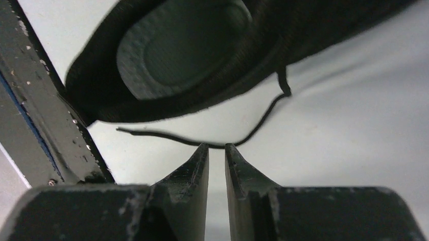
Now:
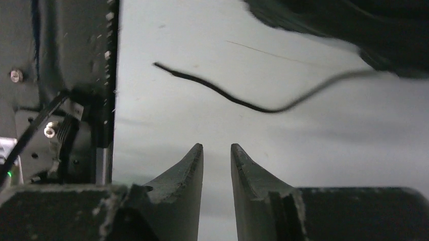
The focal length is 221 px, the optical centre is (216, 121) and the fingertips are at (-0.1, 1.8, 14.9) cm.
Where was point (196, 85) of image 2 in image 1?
[155, 139]
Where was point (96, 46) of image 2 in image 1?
[79, 144]
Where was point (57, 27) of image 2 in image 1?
[55, 143]
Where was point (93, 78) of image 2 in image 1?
[90, 166]
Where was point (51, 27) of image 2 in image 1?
[52, 144]
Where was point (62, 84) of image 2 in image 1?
[77, 178]
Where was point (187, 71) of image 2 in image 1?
[141, 129]
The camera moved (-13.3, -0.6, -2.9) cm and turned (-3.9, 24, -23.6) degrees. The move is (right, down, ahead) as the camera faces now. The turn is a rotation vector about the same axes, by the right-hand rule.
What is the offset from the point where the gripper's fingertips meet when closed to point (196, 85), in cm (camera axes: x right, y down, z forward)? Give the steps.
Match in image 1: (155, 139)
Lens distortion: small
Without the rotation = (155, 139) rotated by (3.9, -24, 23.6) degrees = (38, 72)
Disparity in x = 38 - 196 = -158 px
Pixels from centre = 38 - 216 = -178 px
Depth = (focal length * move right - pixels from centre * move ahead) / disparity = (221 * (-13.3) - (-178) * (-2.9)) / (-158) = (-2939.3 - 516.2) / (-158) = -3455.5 / (-158) = 21.9 cm
Right of the camera = (x - centre x) * depth / focal length = (196 - 216) * 21.9 / 221 = -2.0 cm
Down from the camera = (y - centre y) * depth / focal length = (85 - 121) * 21.9 / 221 = -3.6 cm
From the fingertips = (right, down, depth) - fingertips = (-2.0, -3.6, 21.9) - (-0.1, 1.8, 14.9) = (-1.9, -5.4, 7.0) cm
Is that point where the fingertips would close? no
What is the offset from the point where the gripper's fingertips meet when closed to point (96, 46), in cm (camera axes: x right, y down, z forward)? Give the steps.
Match in image 1: (79, 144)
Lens distortion: small
Without the rotation = (79, 144) rotated by (3.9, -24, 23.6) degrees = (-100, 25)
Disparity in x = -100 - 96 = -196 px
Pixels from centre = -100 - 216 = -316 px
Depth = (focal length * move right - pixels from centre * move ahead) / disparity = (221 * (-13.3) - (-316) * (-2.9)) / (-196) = (-2939.3 - 916.4) / (-196) = -3855.7 / (-196) = 19.7 cm
Right of the camera ~ -10.9 cm
Down from the camera ~ -6.7 cm
From the fingertips = (right, down, depth) - fingertips = (-10.9, -6.7, 19.7) - (-0.1, 1.8, 14.9) = (-10.8, -8.5, 4.8) cm
Is that point where the fingertips would close? no
